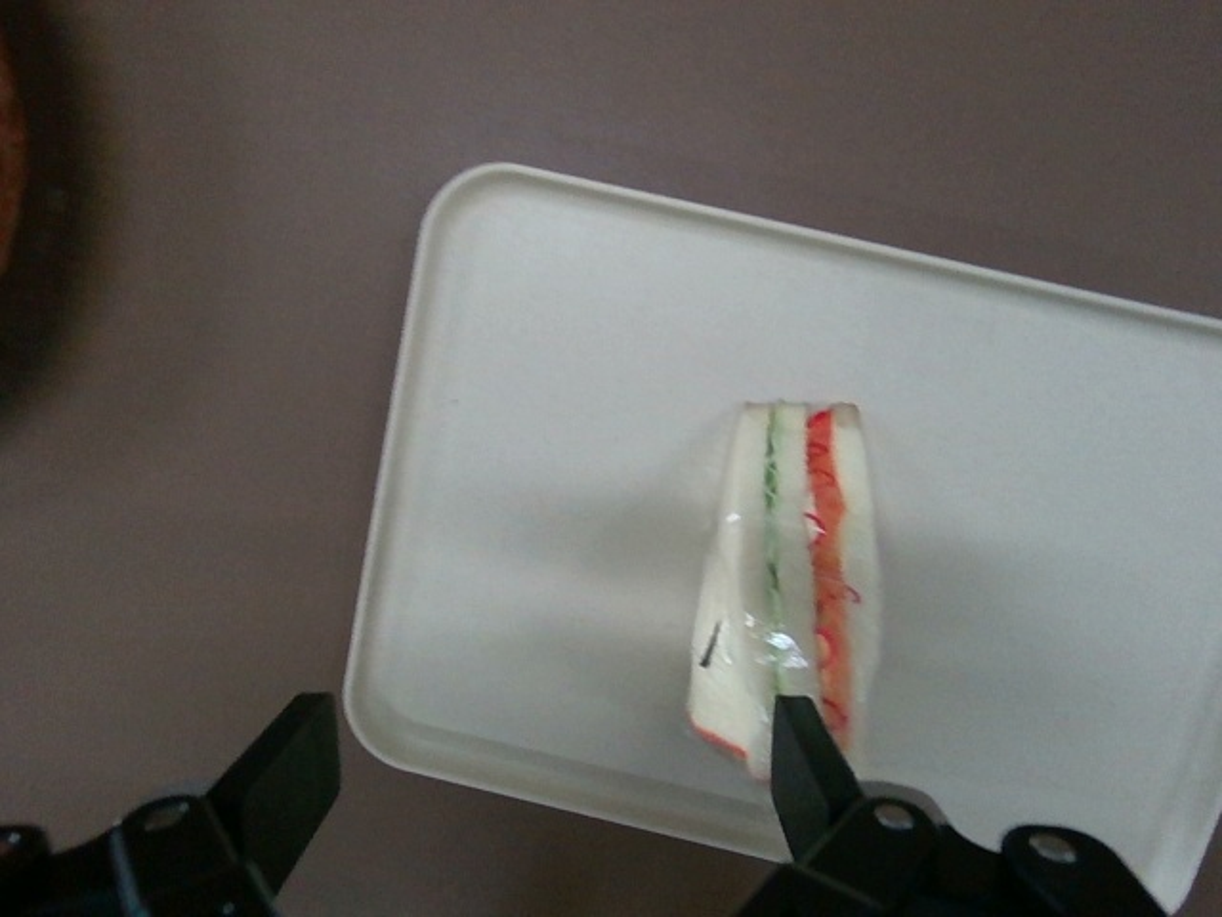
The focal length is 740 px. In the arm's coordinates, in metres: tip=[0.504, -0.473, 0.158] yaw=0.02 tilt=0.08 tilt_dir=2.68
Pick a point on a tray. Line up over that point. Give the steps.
Tray: at (554, 478)
Where the gripper would land: (610, 542)
Gap right in the image ≈ -0.023 m
Gap up in the image ≈ 0.028 m
Image right, in the arm's axes = (cos(yaw), sin(yaw)) = (cos(0.02), sin(0.02)) = (1.000, 0.020)
Image up, in the arm's axes = (-sin(yaw), cos(yaw)) = (-0.020, 1.000)
Move = gap right × image right + gap up × image up = -0.023 × (1.000, 0.020) + 0.028 × (-0.020, 1.000) = (-0.024, 0.028) m
New position = tip + move = (0.504, -0.473) + (-0.024, 0.028) = (0.480, -0.445) m
Length of the move = √((-0.024)² + 0.028²) = 0.037 m
Lined up before the move (within 0.02 m)? 0.037 ≥ 0.02, so no
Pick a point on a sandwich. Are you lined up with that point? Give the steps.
Sandwich: at (793, 574)
Where the gripper would land: (610, 542)
Gap right in the image ≈ 0.068 m
Gap up in the image ≈ 0.002 m
Image right, in the arm's axes = (cos(yaw), sin(yaw)) = (cos(0.02), sin(0.02)) = (1.000, 0.020)
Image up, in the arm's axes = (-sin(yaw), cos(yaw)) = (-0.020, 1.000)
Move = gap right × image right + gap up × image up = 0.068 × (1.000, 0.020) + 0.002 × (-0.020, 1.000) = (0.068, 0.003) m
New position = tip + move = (0.504, -0.473) + (0.068, 0.003) = (0.572, -0.470) m
Length of the move = √(0.068² + 0.003²) = 0.068 m
Lined up (within 0.02 m)? 0.068 ≥ 0.02, so no
